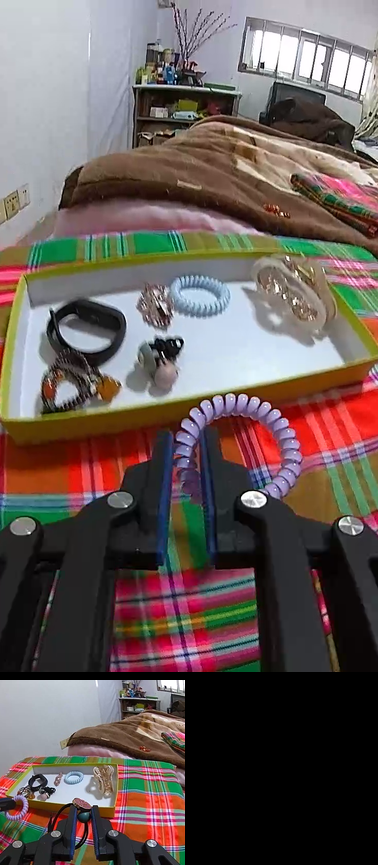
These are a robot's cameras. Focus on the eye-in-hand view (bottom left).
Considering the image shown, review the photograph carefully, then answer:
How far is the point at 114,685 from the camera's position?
1.80m

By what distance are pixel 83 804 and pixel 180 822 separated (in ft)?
0.68

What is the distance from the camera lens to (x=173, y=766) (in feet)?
1.18

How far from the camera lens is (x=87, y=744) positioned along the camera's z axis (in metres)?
0.57

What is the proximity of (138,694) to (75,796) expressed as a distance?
7.686 ft

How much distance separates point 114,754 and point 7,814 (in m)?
0.44

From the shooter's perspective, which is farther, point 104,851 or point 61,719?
point 61,719

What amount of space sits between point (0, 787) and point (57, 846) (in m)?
0.41

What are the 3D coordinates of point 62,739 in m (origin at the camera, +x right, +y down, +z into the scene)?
(-0.326, -0.359, 1.293)

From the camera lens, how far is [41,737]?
108.4cm

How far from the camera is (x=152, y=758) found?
1.490ft

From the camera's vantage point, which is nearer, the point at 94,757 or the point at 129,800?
the point at 129,800

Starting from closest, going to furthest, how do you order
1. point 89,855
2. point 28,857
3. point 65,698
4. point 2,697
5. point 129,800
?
point 28,857
point 89,855
point 129,800
point 2,697
point 65,698

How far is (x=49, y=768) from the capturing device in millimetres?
380

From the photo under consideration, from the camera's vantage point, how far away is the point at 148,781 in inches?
12.04

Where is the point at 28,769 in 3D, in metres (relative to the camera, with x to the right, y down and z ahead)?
(-0.207, -0.011, 0.370)

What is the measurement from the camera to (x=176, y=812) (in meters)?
0.21

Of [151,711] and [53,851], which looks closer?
[53,851]

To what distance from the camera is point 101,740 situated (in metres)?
0.54

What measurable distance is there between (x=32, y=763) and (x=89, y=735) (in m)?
0.30

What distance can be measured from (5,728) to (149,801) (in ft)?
3.44

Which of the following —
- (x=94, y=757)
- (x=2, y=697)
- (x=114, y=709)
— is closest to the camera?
(x=94, y=757)

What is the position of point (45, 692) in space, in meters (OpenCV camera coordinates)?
(-0.422, -0.771, 0.953)
